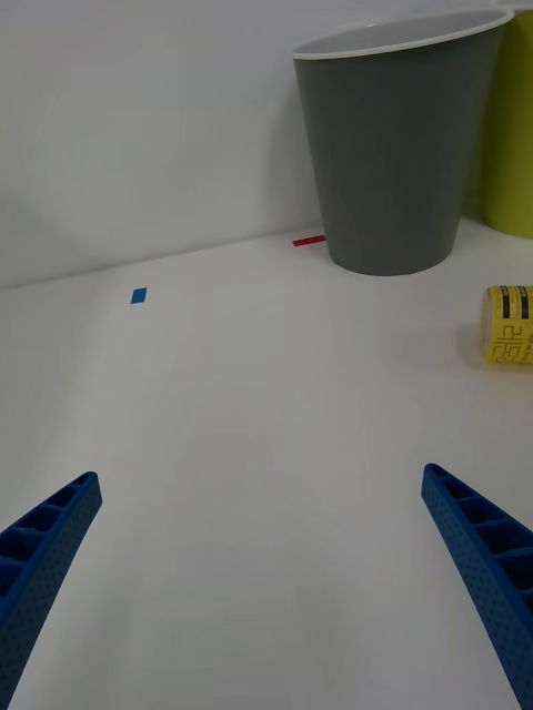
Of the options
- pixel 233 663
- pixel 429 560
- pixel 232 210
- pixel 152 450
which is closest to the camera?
pixel 233 663

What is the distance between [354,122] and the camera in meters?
0.403

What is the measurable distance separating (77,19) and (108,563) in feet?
1.789

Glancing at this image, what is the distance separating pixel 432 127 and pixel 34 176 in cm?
48.7

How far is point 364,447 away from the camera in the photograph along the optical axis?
13.09 inches

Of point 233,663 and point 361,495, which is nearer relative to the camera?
point 233,663

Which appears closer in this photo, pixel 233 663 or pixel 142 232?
pixel 233 663

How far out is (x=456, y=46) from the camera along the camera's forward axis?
352 mm

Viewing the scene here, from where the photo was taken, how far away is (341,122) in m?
0.409

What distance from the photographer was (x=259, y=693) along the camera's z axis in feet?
0.712

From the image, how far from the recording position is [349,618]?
23.9 cm

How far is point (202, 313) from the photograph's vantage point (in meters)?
0.520

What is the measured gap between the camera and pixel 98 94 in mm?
516

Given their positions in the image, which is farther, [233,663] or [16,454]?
[16,454]

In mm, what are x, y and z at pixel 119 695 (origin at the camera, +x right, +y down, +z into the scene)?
(-77, 178, 227)

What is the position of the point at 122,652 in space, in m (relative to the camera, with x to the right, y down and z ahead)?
(-0.081, 0.167, 0.244)

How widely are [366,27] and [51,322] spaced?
523 millimetres

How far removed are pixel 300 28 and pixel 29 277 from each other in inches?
19.72

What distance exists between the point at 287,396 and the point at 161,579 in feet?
0.586

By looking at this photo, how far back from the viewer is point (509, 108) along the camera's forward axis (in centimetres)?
45.9

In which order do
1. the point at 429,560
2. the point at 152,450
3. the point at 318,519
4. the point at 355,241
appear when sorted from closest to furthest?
the point at 429,560 < the point at 318,519 < the point at 152,450 < the point at 355,241

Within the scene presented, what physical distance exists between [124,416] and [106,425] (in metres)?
0.018

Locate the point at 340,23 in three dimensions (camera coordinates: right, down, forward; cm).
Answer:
(8.6, -38.2, 49.5)
